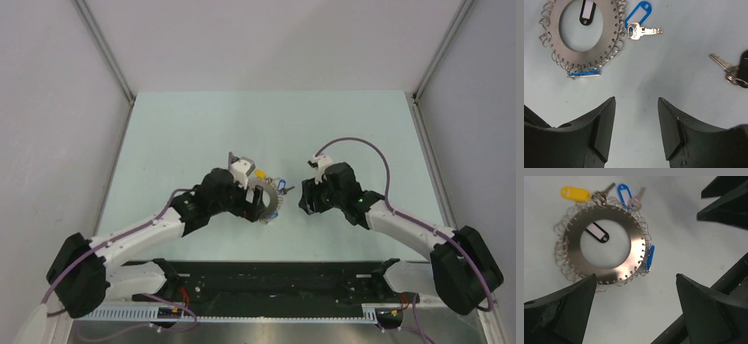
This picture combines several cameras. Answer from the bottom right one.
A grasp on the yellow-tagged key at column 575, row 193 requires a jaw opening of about 0.022 m.
